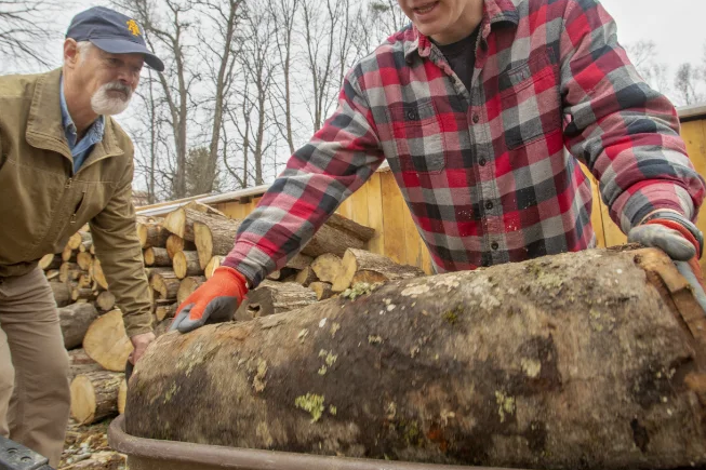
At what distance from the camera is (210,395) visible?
39.3 inches

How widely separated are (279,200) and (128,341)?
9.53 ft

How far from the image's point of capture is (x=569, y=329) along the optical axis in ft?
2.51

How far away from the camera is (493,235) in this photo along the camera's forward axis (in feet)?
5.36

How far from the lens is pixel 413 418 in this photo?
823 mm

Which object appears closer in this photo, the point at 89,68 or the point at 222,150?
the point at 89,68

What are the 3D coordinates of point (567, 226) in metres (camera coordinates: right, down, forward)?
(0.67, -0.03, 1.61)

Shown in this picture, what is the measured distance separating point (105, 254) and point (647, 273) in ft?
7.83

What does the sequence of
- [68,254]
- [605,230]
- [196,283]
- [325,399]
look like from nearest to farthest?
[325,399] → [605,230] → [196,283] → [68,254]

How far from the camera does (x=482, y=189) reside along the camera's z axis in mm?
1619

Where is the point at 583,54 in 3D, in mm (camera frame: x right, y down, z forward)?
(627, -493, 1358)

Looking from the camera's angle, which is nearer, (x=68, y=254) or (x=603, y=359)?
(x=603, y=359)

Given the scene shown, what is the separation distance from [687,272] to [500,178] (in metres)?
0.86

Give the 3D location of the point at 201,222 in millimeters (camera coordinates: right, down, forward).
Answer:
(-1226, -111, 4093)

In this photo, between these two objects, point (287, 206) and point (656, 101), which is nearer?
point (656, 101)

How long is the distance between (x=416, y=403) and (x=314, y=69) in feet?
49.7

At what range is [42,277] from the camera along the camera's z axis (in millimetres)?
2406

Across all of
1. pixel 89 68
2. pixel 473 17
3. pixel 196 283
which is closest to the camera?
pixel 473 17

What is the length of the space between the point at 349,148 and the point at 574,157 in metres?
0.72

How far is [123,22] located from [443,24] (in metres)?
1.52

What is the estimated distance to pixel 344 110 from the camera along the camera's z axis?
1.81 m

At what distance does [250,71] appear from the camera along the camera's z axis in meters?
15.2

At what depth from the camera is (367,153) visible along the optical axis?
5.89ft
